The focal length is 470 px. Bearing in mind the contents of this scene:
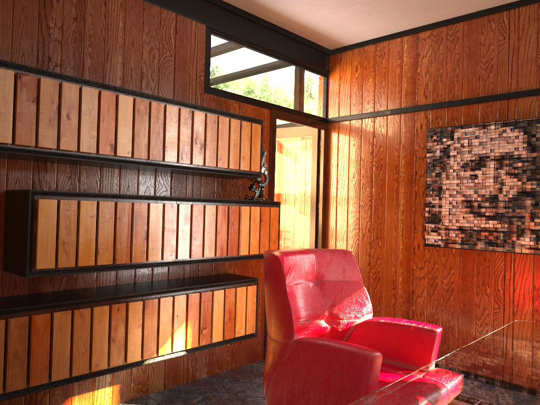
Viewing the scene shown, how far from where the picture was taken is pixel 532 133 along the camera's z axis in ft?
9.74

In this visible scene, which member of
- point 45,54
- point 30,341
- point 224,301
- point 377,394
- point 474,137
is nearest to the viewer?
point 377,394

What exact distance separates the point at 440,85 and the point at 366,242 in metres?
1.34

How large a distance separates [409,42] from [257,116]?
1.33 meters

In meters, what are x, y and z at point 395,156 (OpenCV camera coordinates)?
(0.99, -0.36, 3.69)

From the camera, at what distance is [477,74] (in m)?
3.28

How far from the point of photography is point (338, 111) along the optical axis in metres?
4.08

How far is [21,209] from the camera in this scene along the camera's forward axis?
2.12 m

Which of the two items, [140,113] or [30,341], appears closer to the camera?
[30,341]

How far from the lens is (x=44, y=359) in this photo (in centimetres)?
209

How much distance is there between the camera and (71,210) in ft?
7.14

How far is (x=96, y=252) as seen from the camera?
2.28m

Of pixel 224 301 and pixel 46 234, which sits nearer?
pixel 46 234

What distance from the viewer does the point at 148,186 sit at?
9.31 ft

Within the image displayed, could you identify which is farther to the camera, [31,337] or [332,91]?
[332,91]

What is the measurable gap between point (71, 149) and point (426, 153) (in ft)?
8.05

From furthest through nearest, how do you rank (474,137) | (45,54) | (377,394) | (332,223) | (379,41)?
1. (332,223)
2. (379,41)
3. (474,137)
4. (45,54)
5. (377,394)

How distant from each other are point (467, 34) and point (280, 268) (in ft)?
8.04

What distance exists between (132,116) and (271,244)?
1.28 meters

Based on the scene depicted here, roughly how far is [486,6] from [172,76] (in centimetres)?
218

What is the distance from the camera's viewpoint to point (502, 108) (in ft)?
10.4

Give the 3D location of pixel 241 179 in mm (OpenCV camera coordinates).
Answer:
(-209, -170, 3395)

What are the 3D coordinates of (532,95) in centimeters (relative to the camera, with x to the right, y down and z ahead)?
(170, -69, 302)
